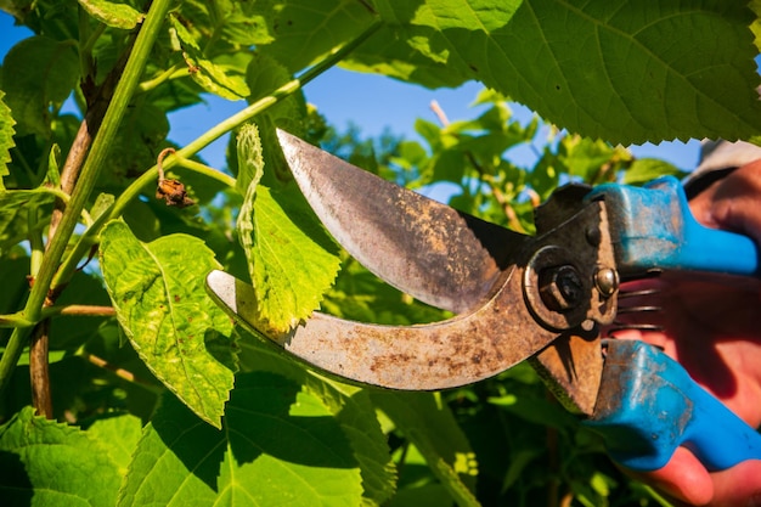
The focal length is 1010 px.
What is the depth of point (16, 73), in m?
0.241
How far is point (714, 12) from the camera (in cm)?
21.4
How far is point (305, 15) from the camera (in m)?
0.274
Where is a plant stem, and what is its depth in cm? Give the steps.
Position in the image: (202, 144)
Endpoints: (54, 285), (379, 22)
Size in the image = sqrt((379 - 54)^2 + (285 - 22)^2) = 418 px
Real size: about 9.1 cm
Distance from the camera = focal length * real size / size in the image = 1010 * 9.1 / 418 = 22.0 cm
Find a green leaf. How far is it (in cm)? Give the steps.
Position in the image: (170, 314)
Endpoints: (119, 221), (219, 423)
Size in the image = sqrt((219 - 119)^2 + (423 - 221)^2) = 225 px
Real size: about 4.5 cm
Distance from the camera = focal length * real size / size in the image = 1010 * 4.5 / 225 = 20.2 cm
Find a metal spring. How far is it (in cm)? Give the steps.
Position in the image: (637, 308)
Endpoints: (614, 336), (660, 271)
Size in the image = sqrt((660 - 614)^2 + (336 - 271)^2) = 80 px
Real size: about 2.3 cm
Distance from the camera = focal length * real size / size in the image = 1010 * 2.3 / 80 = 29.0 cm
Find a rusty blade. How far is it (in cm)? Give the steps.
Position in the image: (401, 345)
Endpoints: (221, 306), (545, 345)
Size in the image = sqrt((545 - 221)^2 + (345 - 306)^2) = 326 px
Real size: about 7.4 cm
Distance from the camera = focal length * real size / size in the image = 1010 * 7.4 / 326 = 22.9 cm
